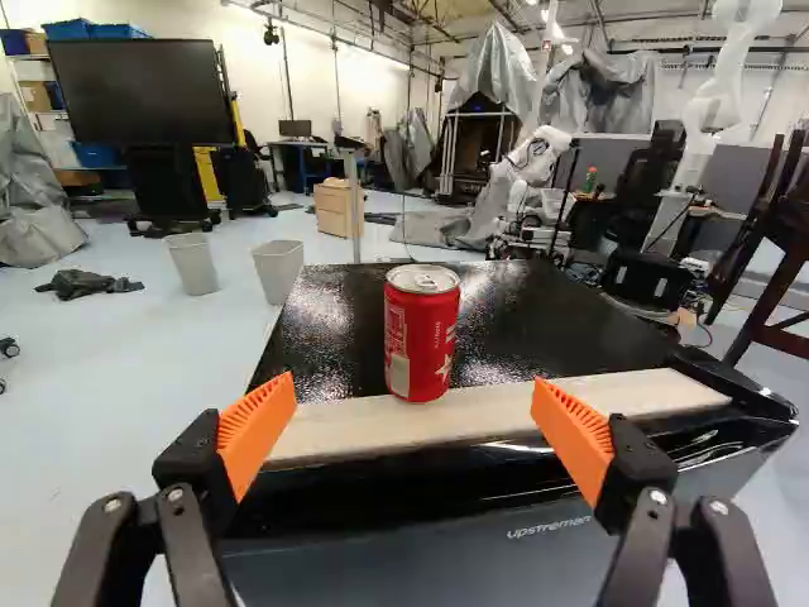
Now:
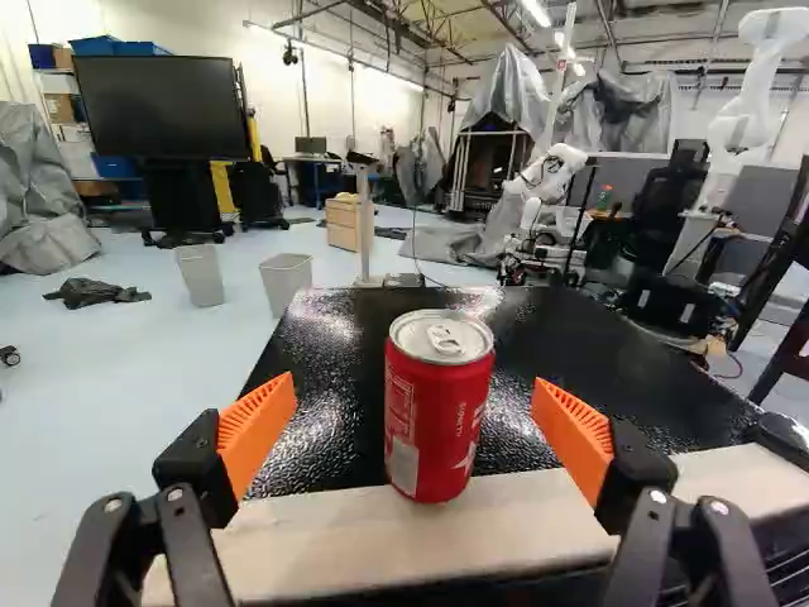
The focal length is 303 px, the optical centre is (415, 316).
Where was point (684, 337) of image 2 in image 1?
[658, 310]
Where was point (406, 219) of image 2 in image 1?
[396, 204]
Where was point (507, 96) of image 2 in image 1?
[494, 76]
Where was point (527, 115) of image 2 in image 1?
[515, 96]
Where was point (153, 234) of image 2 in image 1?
[139, 224]
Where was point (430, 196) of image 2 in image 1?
[419, 180]
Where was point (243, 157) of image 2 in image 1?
[227, 142]
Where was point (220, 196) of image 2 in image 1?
[205, 183]
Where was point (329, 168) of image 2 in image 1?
[315, 153]
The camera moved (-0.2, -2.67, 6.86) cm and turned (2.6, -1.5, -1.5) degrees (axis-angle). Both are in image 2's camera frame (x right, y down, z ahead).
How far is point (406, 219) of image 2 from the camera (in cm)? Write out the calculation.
Same point in image 1: (396, 204)
Lens distortion: small
Without the rotation = (396, 204) rotated by (-2.6, 1.5, 1.5) degrees = (407, 219)
Disparity in x = 407 − 406 = 1 px, too small to triangulate
Estimated depth ≈ 581.2 cm
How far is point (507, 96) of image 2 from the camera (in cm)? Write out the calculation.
Same point in image 1: (494, 76)
Lens distortion: small
Without the rotation = (494, 76) rotated by (-2.6, 1.5, 1.5) degrees = (506, 98)
Disparity in y = 98 − 96 = 2 px, too small to triangulate
Estimated depth ≈ 428.9 cm
